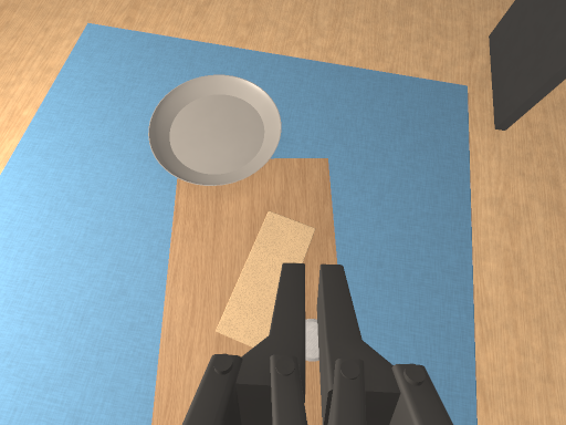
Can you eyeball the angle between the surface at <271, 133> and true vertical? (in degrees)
60

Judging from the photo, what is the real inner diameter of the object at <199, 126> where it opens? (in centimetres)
27.4

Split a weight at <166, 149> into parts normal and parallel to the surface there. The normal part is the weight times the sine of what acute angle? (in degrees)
62

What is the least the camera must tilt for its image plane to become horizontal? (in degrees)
21

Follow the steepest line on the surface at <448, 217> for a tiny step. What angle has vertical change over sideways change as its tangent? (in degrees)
0

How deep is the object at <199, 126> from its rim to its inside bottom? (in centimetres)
2.2

